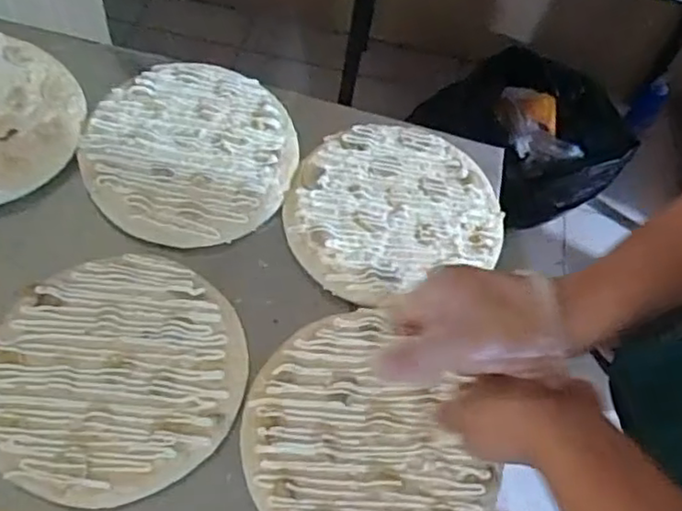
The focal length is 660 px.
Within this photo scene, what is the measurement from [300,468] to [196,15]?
172.8cm

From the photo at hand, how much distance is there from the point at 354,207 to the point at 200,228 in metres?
0.143

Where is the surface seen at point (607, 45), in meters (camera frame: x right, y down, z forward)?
(0.719, -0.568, 1.780)

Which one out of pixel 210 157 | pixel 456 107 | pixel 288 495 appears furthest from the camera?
pixel 456 107

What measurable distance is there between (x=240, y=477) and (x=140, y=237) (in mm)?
233

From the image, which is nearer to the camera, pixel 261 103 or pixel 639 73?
pixel 261 103

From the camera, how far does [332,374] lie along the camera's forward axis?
531 millimetres

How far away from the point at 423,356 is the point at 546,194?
3.757ft

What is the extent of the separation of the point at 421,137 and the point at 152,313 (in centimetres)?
31.8

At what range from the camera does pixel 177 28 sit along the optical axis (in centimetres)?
180.7

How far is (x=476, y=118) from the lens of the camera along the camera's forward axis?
4.997 feet

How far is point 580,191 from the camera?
1.442 m

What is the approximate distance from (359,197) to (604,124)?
109.8 cm

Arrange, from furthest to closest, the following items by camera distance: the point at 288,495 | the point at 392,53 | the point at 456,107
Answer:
the point at 392,53 → the point at 456,107 → the point at 288,495

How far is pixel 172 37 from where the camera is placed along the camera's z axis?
1809 mm

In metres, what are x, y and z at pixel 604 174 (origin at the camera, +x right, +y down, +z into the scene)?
(0.568, -0.175, 1.421)

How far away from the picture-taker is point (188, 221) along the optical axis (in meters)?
0.594

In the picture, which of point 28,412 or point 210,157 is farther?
point 210,157

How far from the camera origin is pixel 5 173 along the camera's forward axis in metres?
0.594

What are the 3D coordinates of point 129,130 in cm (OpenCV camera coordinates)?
(-20.3, -11.9, 63.1)

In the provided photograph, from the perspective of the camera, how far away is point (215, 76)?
2.208 ft

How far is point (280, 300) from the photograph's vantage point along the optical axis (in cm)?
58.8

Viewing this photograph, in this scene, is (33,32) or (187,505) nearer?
(187,505)
